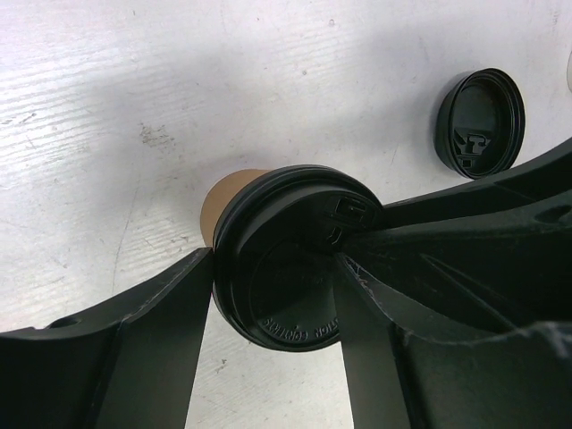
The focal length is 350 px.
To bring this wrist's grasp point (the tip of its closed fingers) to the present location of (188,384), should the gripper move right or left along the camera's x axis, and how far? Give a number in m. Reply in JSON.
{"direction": "left", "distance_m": 0.027}

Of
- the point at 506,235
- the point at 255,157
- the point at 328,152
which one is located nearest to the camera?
the point at 506,235

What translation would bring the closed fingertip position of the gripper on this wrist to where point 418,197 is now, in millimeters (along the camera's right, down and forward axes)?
(70, -27, 20)

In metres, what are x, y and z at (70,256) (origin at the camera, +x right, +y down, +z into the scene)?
(-0.125, 0.022, 0.204)

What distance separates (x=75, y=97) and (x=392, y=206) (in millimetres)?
174

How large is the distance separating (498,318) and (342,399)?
25.6 cm

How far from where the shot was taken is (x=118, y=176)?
0.669 feet

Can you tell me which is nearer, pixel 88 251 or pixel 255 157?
pixel 88 251

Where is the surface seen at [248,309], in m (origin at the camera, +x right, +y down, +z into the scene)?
(-0.015, 0.038, 0.145)

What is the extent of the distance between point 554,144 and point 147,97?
1.352 ft

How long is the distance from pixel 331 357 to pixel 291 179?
0.222 m

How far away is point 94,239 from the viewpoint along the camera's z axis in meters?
0.207

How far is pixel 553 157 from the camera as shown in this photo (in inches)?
5.48

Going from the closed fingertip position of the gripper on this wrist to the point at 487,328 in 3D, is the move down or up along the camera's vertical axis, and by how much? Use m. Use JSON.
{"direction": "down", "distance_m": 0.022}

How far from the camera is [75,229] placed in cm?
20.1

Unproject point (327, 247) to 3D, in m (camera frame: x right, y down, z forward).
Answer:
(0.018, 0.012, 0.150)

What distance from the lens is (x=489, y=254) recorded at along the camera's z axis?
0.118m

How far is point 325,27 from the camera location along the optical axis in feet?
0.770

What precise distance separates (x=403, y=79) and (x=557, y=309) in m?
0.210

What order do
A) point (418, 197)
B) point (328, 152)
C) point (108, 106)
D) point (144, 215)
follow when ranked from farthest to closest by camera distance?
point (328, 152) → point (144, 215) → point (108, 106) → point (418, 197)

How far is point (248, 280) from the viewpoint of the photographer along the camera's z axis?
141 millimetres

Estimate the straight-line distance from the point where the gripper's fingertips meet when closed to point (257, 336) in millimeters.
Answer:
34

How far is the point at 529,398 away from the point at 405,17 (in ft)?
0.942

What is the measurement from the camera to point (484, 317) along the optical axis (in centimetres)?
12.5

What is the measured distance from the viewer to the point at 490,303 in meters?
0.123

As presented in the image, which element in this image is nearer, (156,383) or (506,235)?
(156,383)

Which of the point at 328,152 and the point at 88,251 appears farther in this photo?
the point at 328,152
